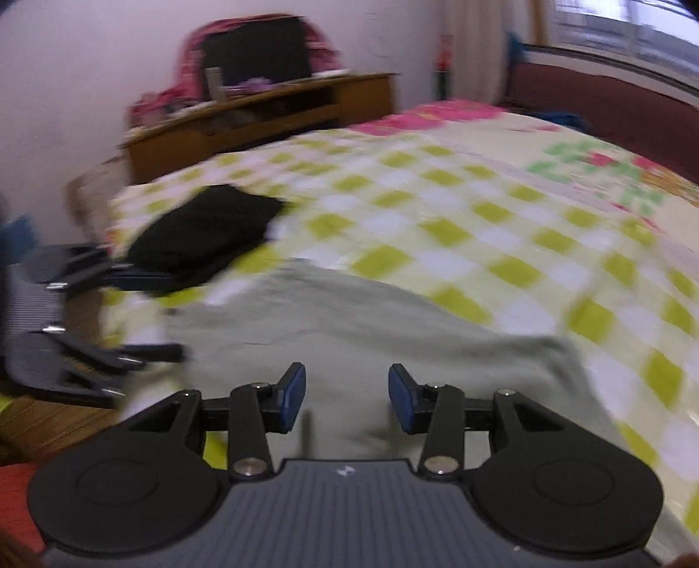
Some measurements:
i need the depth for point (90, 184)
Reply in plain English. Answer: Close to 112 centimeters.
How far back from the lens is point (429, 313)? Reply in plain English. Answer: 28 centimeters, roughly.
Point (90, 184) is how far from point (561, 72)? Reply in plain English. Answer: roughly 276 centimeters
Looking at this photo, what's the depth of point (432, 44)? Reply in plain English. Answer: The depth is 190 centimeters.
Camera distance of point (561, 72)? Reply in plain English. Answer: I'd estimate 136 centimeters.
